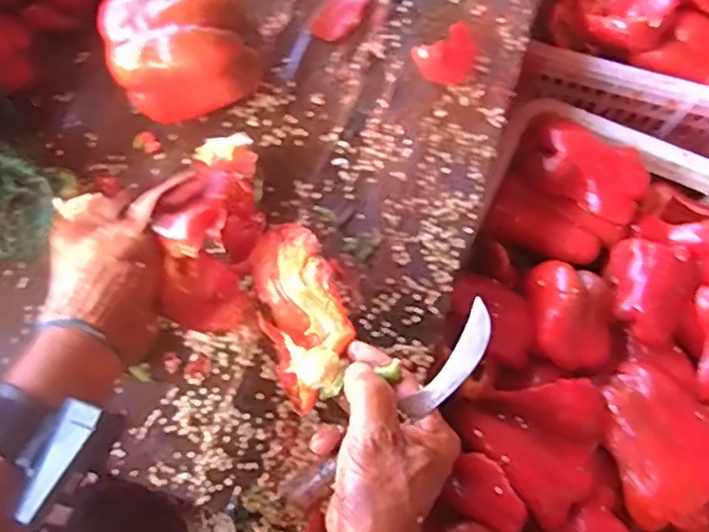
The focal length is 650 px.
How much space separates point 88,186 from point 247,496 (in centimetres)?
27.6

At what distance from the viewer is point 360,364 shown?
41.9 centimetres

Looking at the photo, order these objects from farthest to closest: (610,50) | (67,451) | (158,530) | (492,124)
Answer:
(158,530)
(610,50)
(492,124)
(67,451)

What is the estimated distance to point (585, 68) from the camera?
0.683 meters

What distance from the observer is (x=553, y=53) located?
676 mm

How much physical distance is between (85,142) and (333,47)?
23.3cm

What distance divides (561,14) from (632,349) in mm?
351

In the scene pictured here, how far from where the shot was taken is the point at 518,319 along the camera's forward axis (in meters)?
0.591

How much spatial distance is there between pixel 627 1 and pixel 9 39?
609 mm

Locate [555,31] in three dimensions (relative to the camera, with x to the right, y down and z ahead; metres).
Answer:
(0.210, -0.245, 0.674)

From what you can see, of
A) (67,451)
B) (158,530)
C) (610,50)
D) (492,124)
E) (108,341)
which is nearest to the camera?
(67,451)

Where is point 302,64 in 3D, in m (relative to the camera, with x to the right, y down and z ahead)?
(-0.047, -0.183, 0.595)

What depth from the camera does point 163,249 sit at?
0.433 meters

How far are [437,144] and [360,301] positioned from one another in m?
0.159

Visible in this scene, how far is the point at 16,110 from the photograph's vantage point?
22.34 inches

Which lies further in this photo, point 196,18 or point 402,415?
point 196,18

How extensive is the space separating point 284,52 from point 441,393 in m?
0.355

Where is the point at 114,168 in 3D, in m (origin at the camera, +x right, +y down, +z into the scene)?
(-0.206, -0.084, 0.570)

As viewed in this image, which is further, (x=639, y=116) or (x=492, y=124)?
(x=639, y=116)

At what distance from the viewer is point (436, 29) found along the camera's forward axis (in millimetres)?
612

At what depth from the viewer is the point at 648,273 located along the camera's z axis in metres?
0.598

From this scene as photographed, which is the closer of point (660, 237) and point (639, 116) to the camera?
point (660, 237)

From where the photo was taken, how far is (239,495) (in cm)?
49.4
